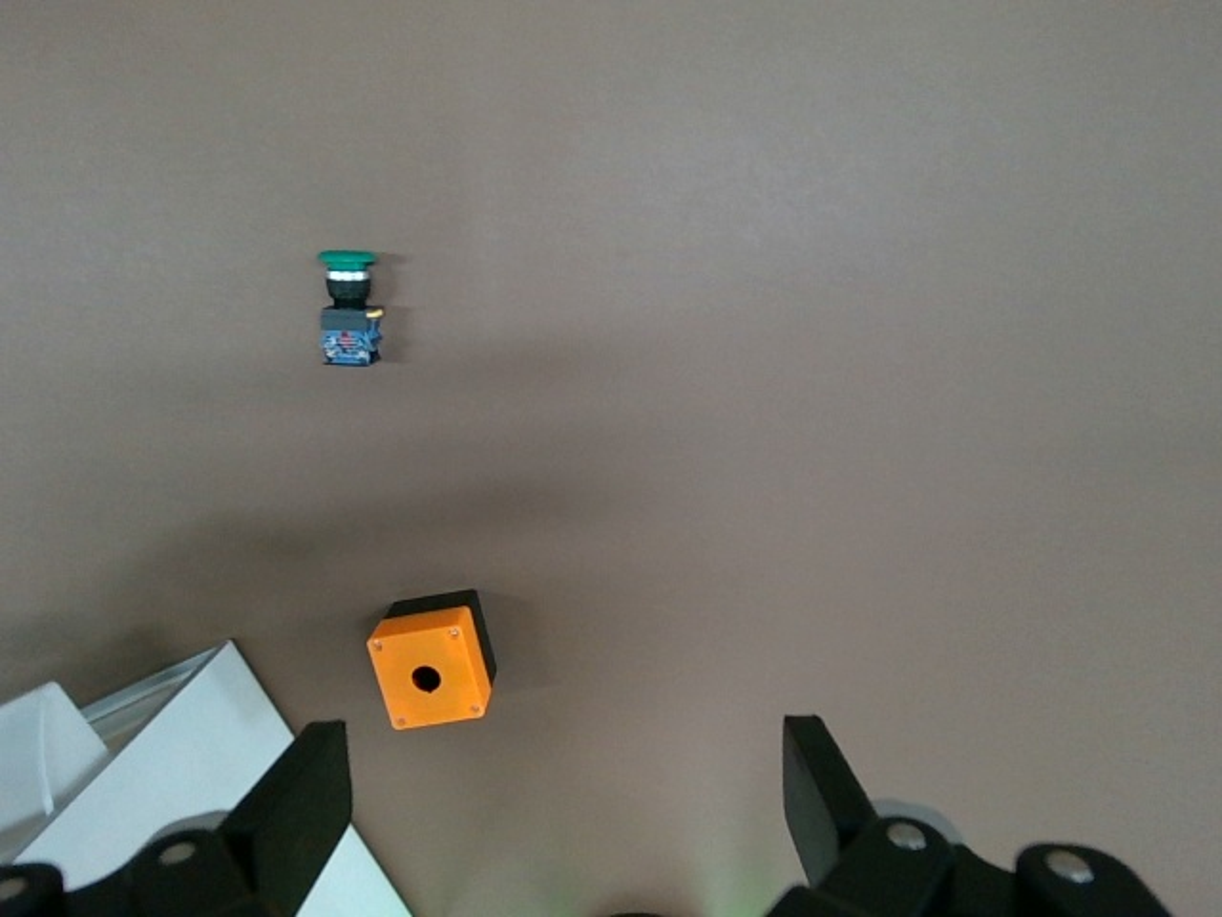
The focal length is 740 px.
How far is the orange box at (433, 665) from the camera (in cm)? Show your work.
True size ≈ 9.6 cm
Endpoints: (421, 599), (444, 723)
Size in the image = √((444 − 421)² + (723 − 599)²) = 126 px
Depth = focal length × true size / size in the image = 740 × 9.6 / 126 = 56.4 cm
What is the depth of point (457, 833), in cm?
65.9
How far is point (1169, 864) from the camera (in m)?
0.658
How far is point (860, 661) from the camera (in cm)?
60.9
